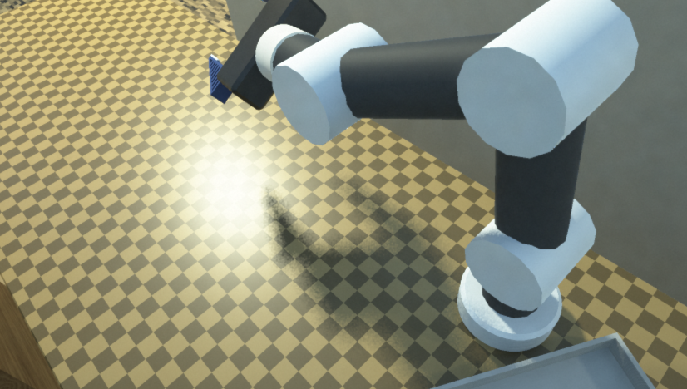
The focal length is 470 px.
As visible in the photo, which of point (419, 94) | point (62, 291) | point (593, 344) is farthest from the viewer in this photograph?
point (62, 291)

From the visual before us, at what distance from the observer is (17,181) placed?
669 millimetres

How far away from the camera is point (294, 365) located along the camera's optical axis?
46.5 cm

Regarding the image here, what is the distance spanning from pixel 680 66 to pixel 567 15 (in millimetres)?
452

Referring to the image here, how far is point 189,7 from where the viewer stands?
2.305 meters

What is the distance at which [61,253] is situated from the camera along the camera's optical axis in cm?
57.9

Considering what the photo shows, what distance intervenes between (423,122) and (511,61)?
31.46 inches

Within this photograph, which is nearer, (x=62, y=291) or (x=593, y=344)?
(x=593, y=344)

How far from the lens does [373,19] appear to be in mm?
969

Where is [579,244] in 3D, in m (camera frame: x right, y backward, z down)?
(0.191, -0.376, 0.041)

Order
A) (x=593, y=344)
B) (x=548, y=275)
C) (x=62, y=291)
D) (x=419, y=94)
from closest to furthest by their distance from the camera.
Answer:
(x=419, y=94)
(x=548, y=275)
(x=593, y=344)
(x=62, y=291)

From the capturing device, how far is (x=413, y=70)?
318mm

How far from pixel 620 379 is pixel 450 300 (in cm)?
16.7

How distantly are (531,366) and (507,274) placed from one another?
0.378ft

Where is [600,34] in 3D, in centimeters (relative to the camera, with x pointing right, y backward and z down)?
(14.6, -26.4, -9.1)

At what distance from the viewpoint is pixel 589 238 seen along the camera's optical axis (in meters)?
0.383

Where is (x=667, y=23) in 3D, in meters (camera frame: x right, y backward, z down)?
(0.405, -0.581, -0.214)

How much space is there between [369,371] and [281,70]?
0.966ft

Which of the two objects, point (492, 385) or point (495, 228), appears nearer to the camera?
point (495, 228)

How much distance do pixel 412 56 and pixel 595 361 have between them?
0.339 meters

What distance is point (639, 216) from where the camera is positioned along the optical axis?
0.775 meters

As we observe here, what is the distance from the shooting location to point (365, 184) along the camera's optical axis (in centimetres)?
61.4
